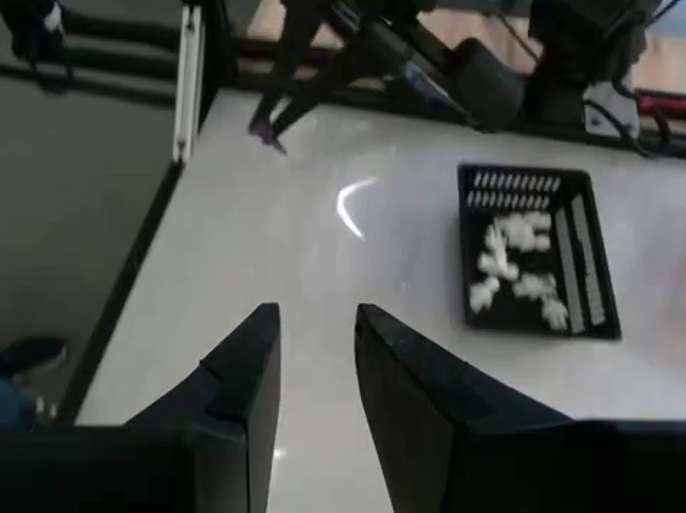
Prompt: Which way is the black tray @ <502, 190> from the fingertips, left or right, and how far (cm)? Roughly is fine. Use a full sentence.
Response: The sideways correction needed to align the end effector with the black tray @ <502, 190> is 19 centimeters right.

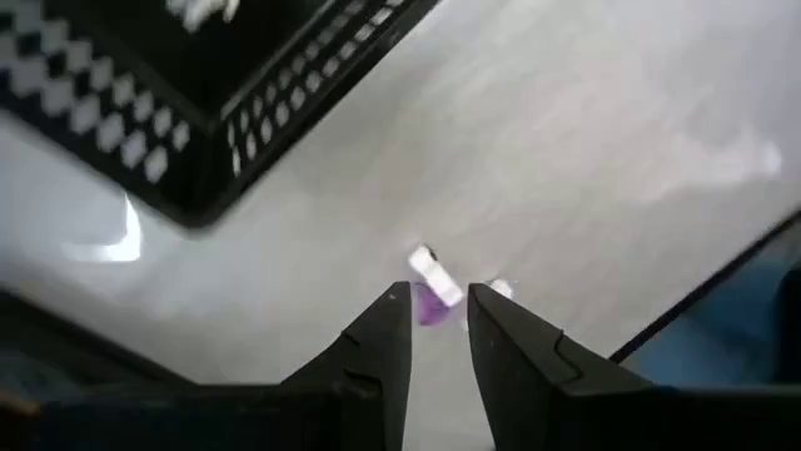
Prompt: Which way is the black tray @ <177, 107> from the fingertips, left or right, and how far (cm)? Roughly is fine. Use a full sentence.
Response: The sideways correction needed to align the end effector with the black tray @ <177, 107> is 9 centimeters left.

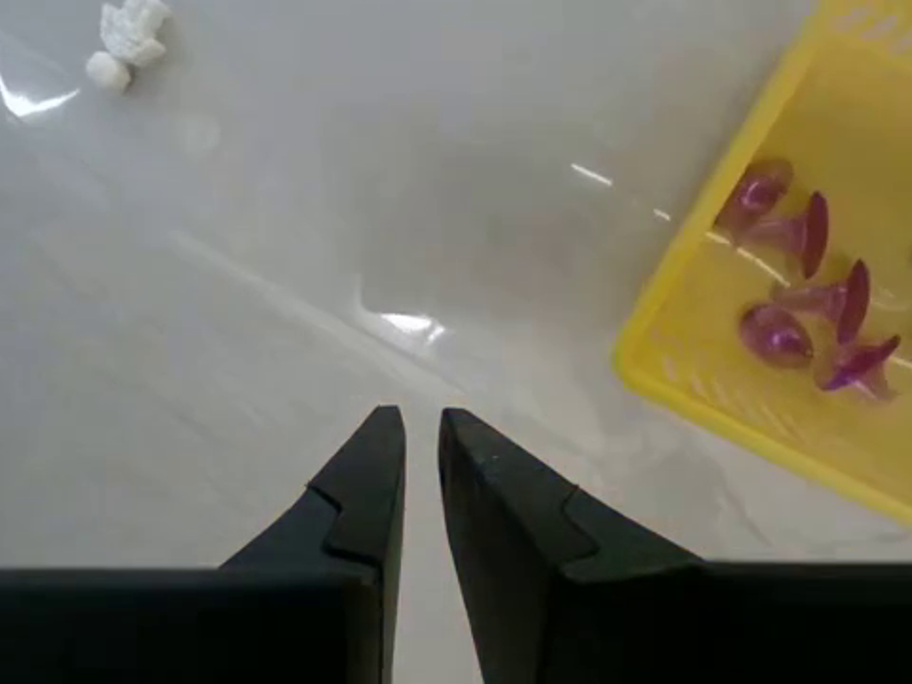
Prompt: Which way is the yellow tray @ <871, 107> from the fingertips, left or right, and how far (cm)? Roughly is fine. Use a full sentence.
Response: The sideways correction needed to align the end effector with the yellow tray @ <871, 107> is 13 centimeters right.

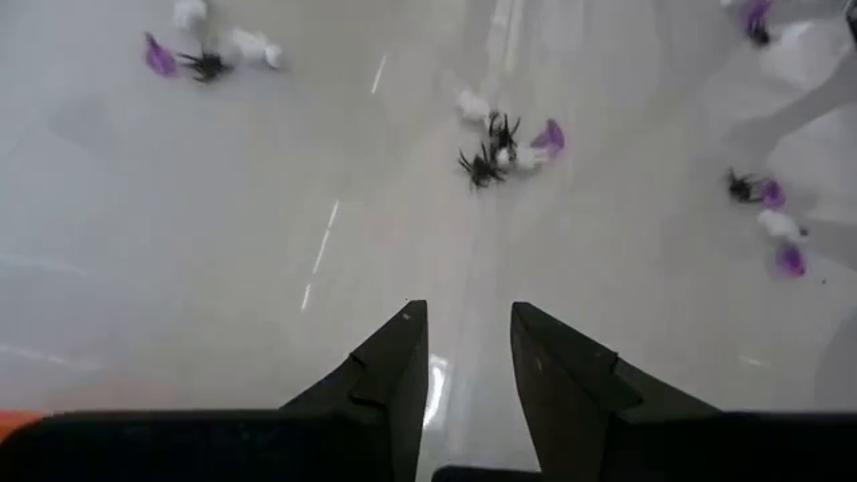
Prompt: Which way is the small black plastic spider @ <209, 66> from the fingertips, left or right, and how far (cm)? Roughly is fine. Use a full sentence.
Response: The sideways correction needed to align the end effector with the small black plastic spider @ <209, 66> is 15 centimeters left.

